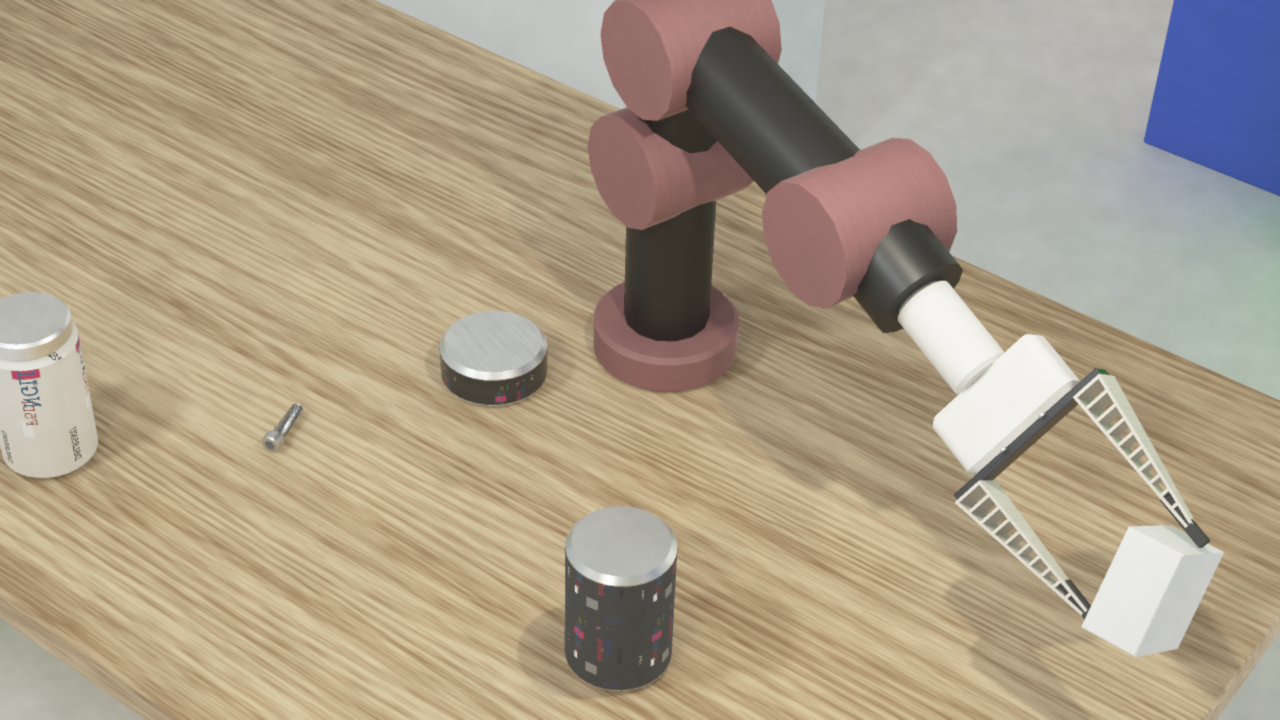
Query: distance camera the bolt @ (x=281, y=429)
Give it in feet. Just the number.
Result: 5
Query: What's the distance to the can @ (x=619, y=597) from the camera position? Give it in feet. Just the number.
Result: 4
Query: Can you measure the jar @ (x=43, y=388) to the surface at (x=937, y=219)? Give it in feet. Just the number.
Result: 2
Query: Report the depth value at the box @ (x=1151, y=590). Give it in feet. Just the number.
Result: 4
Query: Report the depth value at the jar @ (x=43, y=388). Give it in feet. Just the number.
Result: 5
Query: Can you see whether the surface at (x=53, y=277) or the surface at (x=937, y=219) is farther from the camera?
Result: surface at (x=53, y=277)
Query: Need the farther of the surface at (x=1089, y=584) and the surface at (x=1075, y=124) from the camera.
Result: surface at (x=1075, y=124)
